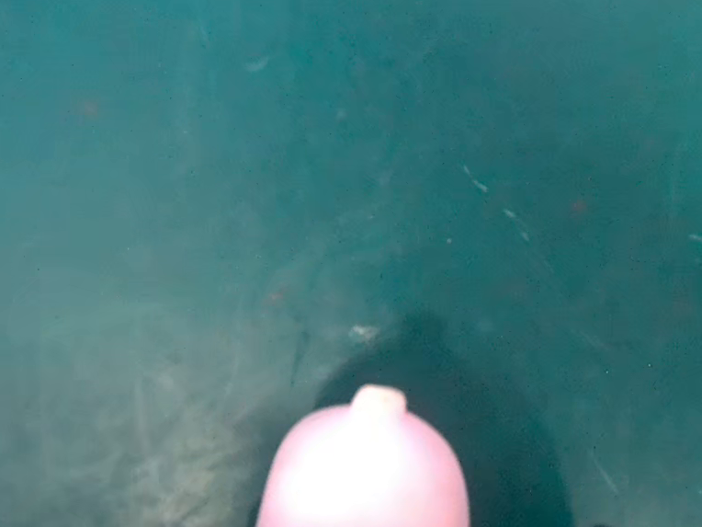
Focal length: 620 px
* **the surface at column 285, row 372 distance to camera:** 10.6cm
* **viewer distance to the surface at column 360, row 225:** 10.7cm
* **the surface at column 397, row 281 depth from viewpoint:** 10.6cm
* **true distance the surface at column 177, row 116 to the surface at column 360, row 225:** 3.6cm
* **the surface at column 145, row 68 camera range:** 10.9cm
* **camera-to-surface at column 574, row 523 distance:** 10.4cm
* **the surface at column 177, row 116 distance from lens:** 10.8cm
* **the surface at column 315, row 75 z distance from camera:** 10.8cm
